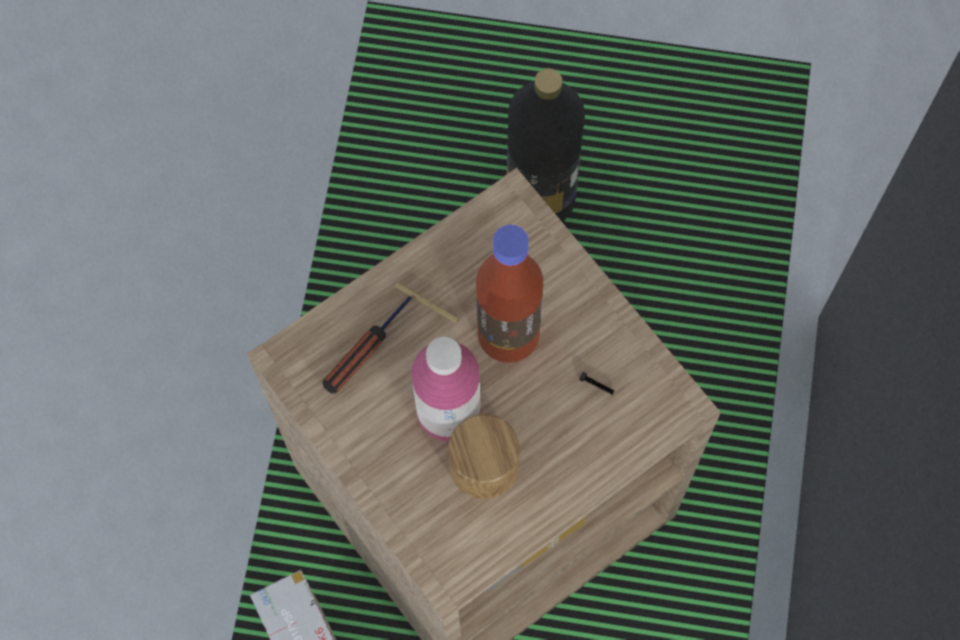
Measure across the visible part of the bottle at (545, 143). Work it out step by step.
True size ≈ 8.4 cm
Edges: (508, 140), (580, 147)
Apparent size = √((580 − 508)² + (147 − 140)²) = 72 px
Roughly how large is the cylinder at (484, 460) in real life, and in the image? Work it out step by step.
True size ≈ 7.9 cm
Edges: (484, 414), (484, 498)
Apparent size = 498 − 414 = 84 px
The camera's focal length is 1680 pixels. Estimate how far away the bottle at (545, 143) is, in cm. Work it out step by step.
Distance from the camera = focal length × true size ÷ apparent size = 1680 × 8.4 ÷ 72 = 196.0 cm
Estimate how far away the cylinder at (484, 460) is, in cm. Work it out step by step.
Distance from the camera = focal length × true size ÷ apparent size = 1680 × 7.9 ÷ 84 = 158.0 cm
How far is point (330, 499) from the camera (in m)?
1.835
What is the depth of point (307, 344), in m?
1.617
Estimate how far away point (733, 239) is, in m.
2.112
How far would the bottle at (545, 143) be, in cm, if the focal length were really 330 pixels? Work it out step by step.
Distance from the camera = focal length × true size ÷ apparent size = 330 × 8.4 ÷ 72 = 38.5 cm
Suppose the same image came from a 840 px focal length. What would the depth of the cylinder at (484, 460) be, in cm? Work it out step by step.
Distance from the camera = focal length × true size ÷ apparent size = 840 × 7.9 ÷ 84 = 79.0 cm
